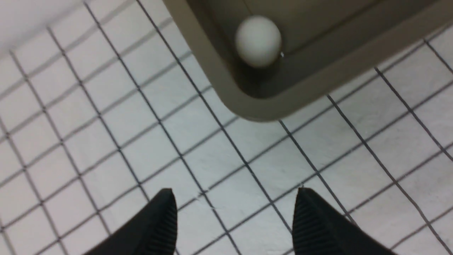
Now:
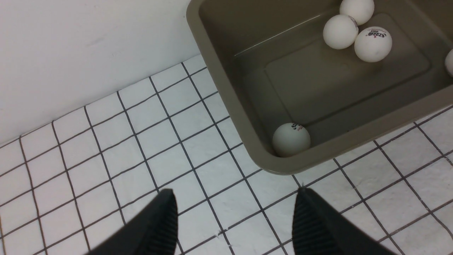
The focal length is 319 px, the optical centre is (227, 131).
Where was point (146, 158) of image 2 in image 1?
[99, 112]
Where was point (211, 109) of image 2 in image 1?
[171, 42]
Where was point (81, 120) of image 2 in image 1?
[12, 72]
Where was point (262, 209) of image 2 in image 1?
[246, 163]
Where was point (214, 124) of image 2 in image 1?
[177, 61]
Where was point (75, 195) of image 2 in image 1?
[25, 165]
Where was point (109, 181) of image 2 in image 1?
[61, 144]
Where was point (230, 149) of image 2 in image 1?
[200, 93]
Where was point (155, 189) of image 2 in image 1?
[118, 150]
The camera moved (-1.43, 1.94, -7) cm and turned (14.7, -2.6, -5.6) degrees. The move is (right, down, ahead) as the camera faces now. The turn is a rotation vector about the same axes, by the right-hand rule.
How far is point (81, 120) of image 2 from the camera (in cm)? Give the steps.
Same point in image 1: (12, 72)
Lens distortion: small
Corrected for the turn = (12, 72) rotated by (-14.7, 2.6, 5.6) degrees = (39, 136)
Parallax in x = 39 - 81 = -42 px
Pixels from centre = 39 - 227 = -188 px
Depth = (focal length × move right - pixels from centre × move ahead) / parallax = (319 × (-1.43) - (-188) × (-7)) / (-42) = (-456.17 - 1316) / (-42) = -1772.17 / (-42) = 42.2 cm
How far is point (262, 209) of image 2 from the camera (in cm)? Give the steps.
Same point in image 1: (246, 163)
Lens distortion: small
Corrected for the turn = (246, 163) rotated by (-14.7, 2.6, 5.6) degrees = (255, 253)
Parallax in y = 253 - 209 = 44 px
Pixels from centre = 253 - 131 = 122 px
Depth = (focal length × move down - pixels from centre × move ahead) / parallax = (319 × 1.94 - 122 × (-7)) / 44 = (618.86 - (-854)) / 44 = 1472.86 / 44 = 33.5 cm
